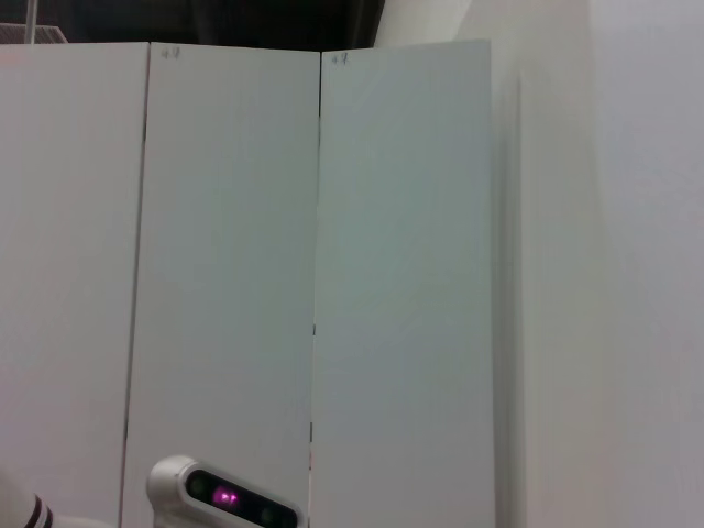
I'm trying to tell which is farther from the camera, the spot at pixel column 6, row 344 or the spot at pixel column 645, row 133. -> the spot at pixel column 6, row 344
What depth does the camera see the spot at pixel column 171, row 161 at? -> 143 centimeters
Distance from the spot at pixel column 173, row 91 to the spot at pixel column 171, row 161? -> 16 centimeters
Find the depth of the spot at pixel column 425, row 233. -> 133 centimeters
